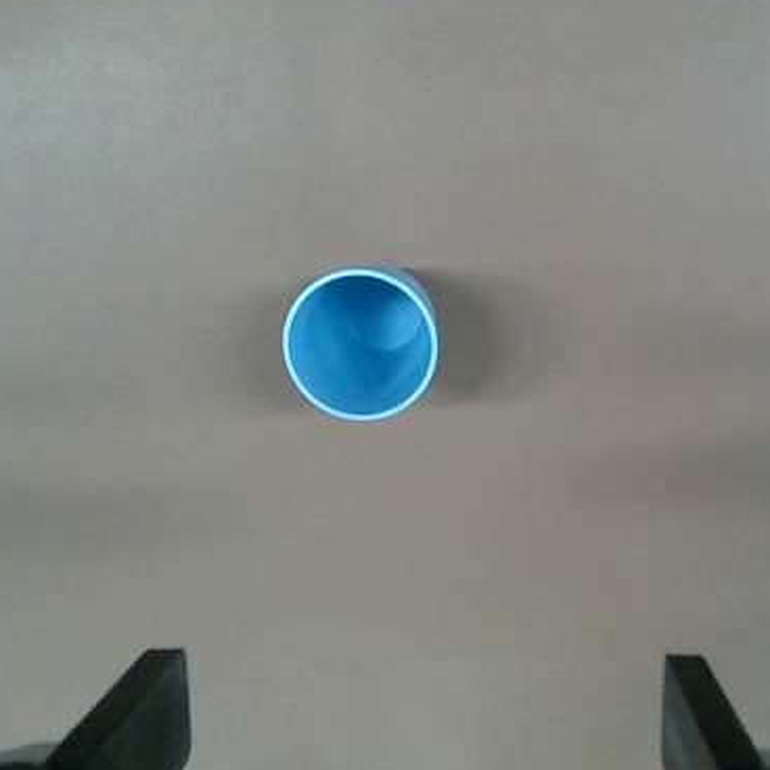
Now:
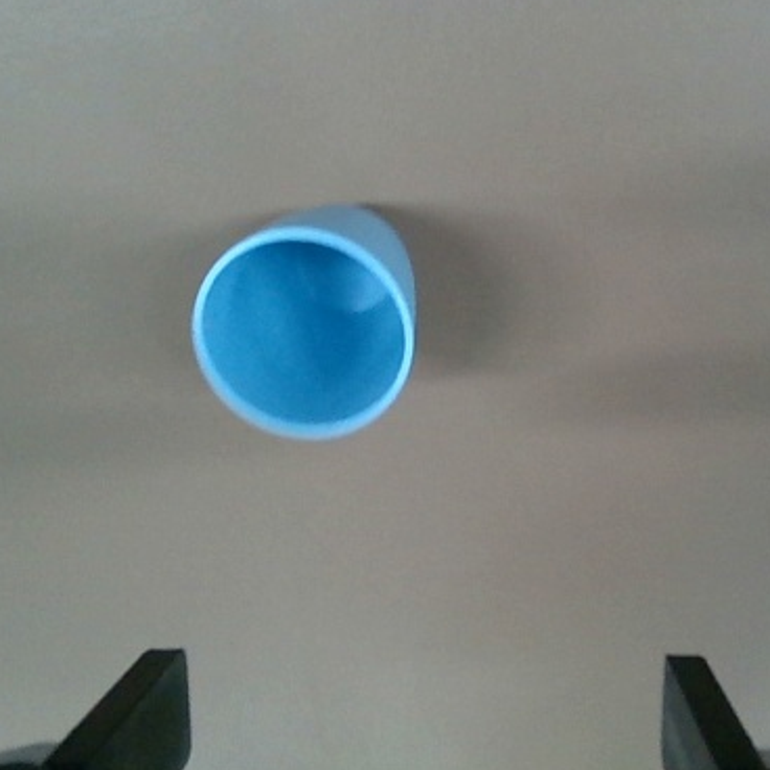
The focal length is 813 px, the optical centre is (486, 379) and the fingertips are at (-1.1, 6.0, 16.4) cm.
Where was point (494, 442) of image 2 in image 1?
[494, 458]
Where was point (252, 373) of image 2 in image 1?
[318, 377]
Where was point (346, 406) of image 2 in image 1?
[385, 401]
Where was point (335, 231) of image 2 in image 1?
[387, 273]
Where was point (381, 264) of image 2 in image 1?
[419, 299]
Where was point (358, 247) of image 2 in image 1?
[403, 285]
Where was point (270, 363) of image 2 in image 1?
[329, 374]
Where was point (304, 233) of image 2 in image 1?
[366, 272]
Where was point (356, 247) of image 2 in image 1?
[402, 285]
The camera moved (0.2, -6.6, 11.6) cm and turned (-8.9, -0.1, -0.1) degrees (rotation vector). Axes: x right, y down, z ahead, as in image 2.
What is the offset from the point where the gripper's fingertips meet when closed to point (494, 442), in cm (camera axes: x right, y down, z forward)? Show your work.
In image 1: (494, 458)
Lens distortion: small
Without the rotation = (494, 458) rotated by (8.9, 0.1, 0.1) degrees = (495, 331)
Disparity in y = 331 - 442 = -111 px
Pixels from centre = 331 - 379 = -48 px
Depth = (focal length * move down - pixels from centre * move ahead) / disparity = (813 * (-6.6) - (-48) * 11.6) / (-111) = (-5365.8 - (-556.8)) / (-111) = -4809 / (-111) = 43.3 cm
Right of the camera = (x - centre x) * depth / focal length = (494 - 486) * 43.3 / 813 = 0.4 cm
Down from the camera = (y - centre y) * depth / focal length = (442 - 379) * 43.3 / 813 = 3.4 cm
From the fingertips = (right, down, depth) - fingertips = (0.4, 3.4, 43.3) - (-1.1, 6.0, 16.4) = (1.5, -2.6, 26.9) cm
If I closed now, would that point be between the fingertips? no
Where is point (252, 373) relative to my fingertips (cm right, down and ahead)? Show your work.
In image 1: (318, 377)
Lens distortion: small
Without the rotation = (318, 377) rotated by (8.9, 0.1, 0.1) degrees = (317, 249)
Disparity in y = 249 - 373 = -124 px
Pixels from centre = 249 - 379 = -130 px
Depth = (focal length * move down - pixels from centre * move ahead) / disparity = (813 * (-6.6) - (-130) * 11.6) / (-124) = (-5365.8 - (-1508)) / (-124) = -3857.8 / (-124) = 31.1 cm
Right of the camera = (x - centre x) * depth / focal length = (252 - 486) * 31.1 / 813 = -9.0 cm
Down from the camera = (y - centre y) * depth / focal length = (373 - 379) * 31.1 / 813 = -0.2 cm
From the fingertips = (right, down, depth) - fingertips = (-9.0, -0.2, 31.1) - (-1.1, 6.0, 16.4) = (-7.9, -6.2, 14.7) cm
If I closed now, would that point be between the fingertips? no
